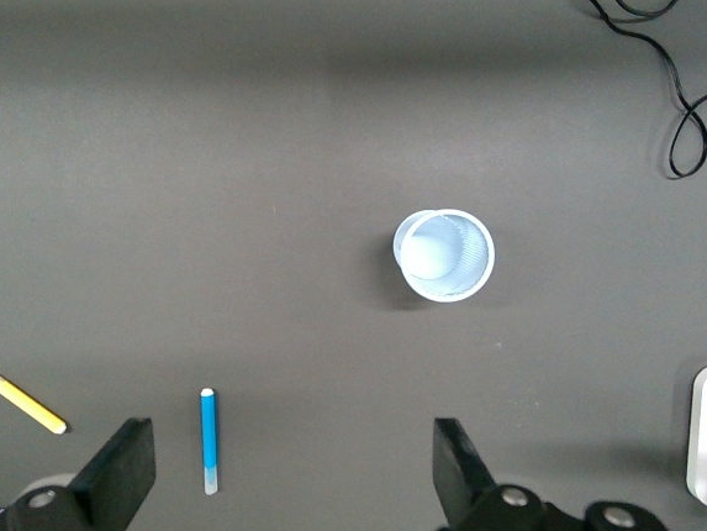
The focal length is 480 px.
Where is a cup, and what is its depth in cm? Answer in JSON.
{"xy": [444, 252], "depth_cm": 54.9}
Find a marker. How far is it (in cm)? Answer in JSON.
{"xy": [206, 395], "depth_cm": 57.8}
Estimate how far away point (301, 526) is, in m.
0.601
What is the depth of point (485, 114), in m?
0.537
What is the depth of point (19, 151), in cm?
57.3
